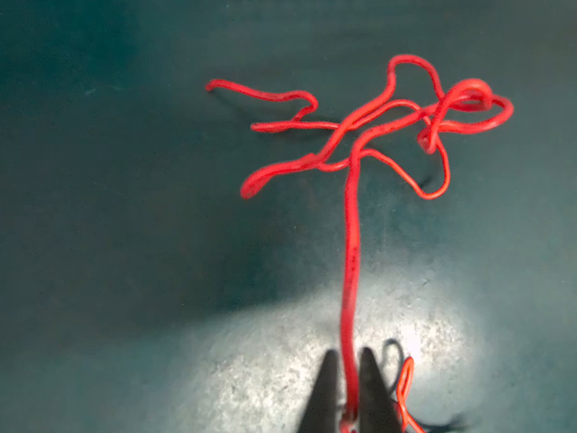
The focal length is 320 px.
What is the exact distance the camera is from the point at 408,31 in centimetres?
15.2

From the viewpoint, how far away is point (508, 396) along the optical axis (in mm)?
165

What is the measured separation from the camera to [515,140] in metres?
0.157

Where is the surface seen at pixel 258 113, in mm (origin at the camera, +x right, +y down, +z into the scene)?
(-13, -46, 152)

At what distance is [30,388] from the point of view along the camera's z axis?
15.6 cm

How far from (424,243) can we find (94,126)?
16.1cm

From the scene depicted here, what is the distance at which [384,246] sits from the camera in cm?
15.8

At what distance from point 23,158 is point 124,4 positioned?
7.4 centimetres

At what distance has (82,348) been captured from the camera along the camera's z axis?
0.511 feet

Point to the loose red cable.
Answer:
(350, 236)

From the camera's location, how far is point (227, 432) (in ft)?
0.524

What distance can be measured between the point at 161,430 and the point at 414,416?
0.120m

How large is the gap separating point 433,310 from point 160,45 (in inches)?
7.03

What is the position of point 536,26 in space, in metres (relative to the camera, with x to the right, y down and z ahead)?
(0.145, -0.104, 0.154)

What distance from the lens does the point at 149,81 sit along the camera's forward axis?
15.0cm
